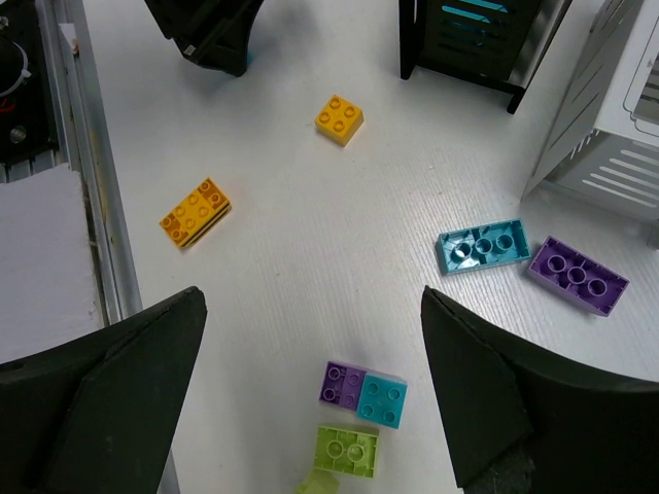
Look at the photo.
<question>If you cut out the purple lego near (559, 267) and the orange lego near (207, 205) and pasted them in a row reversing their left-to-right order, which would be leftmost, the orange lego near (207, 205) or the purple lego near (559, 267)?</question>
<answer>the purple lego</answer>
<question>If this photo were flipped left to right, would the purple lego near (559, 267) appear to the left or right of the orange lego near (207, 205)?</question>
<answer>left</answer>
